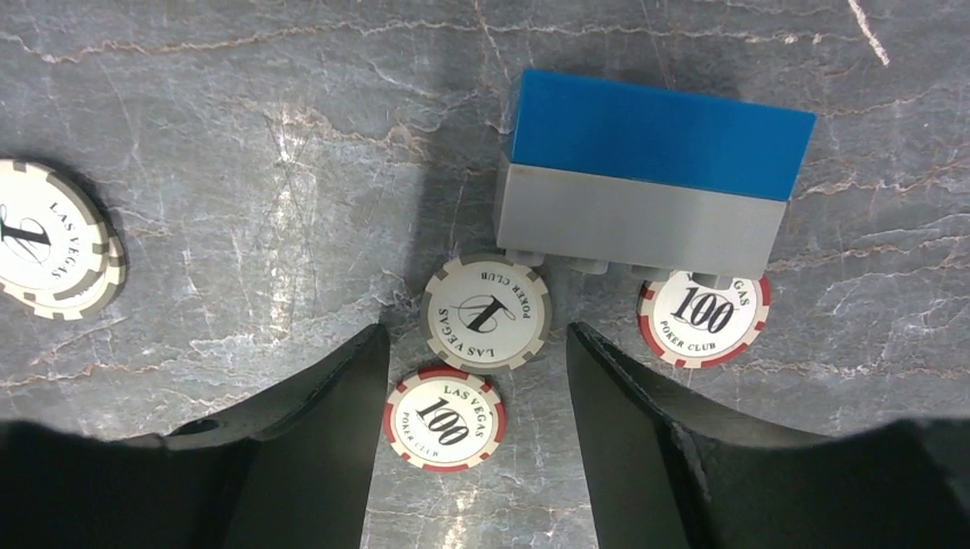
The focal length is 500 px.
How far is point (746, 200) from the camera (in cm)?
10.9
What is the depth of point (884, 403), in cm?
16.7
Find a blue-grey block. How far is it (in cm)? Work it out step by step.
Location: (571, 214)
Opposite edges: (630, 264), (643, 182)
Span in pixels = √((643 − 630)² + (264 − 182)²) = 83 px
Actual span ≈ 1.9 cm
Distance from the camera = focal length × actual span ÷ span in pixels = 500 × 1.9 ÷ 83 = 11.4 cm
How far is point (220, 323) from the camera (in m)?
0.151
